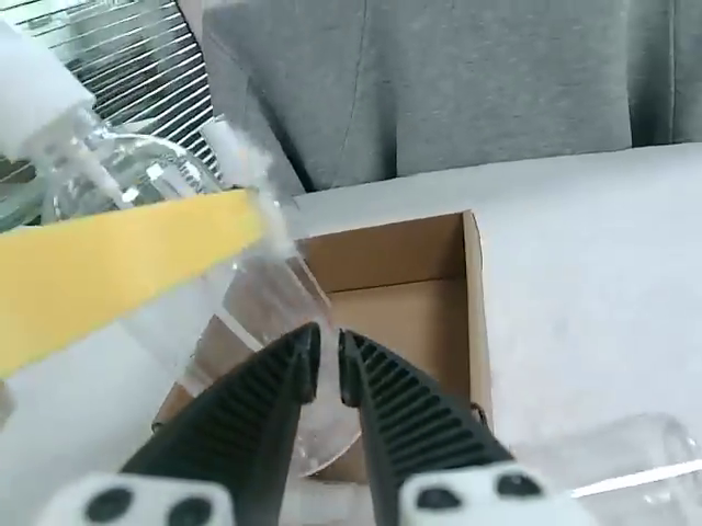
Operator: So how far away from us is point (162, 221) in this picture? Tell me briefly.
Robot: Point (162, 221) lies at roughly 9.9 centimeters from the camera.
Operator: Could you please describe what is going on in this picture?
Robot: A clear bottle with a white top is in front of the camera, above an open box, with the dark ribbed fingers of a gripper at the bottom of the view. A blurry yellow object crosses the left side, and another clear object lies at the lower right. Grey upholstery and a metal wire rack can be seen in the background.
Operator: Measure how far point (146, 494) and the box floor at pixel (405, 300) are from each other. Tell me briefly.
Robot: distance from point (146, 494) to the box floor at pixel (405, 300) is roughly 28.7 centimeters
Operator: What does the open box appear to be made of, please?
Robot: Brown cardboard.
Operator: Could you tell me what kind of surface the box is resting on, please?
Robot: A plain white surface.
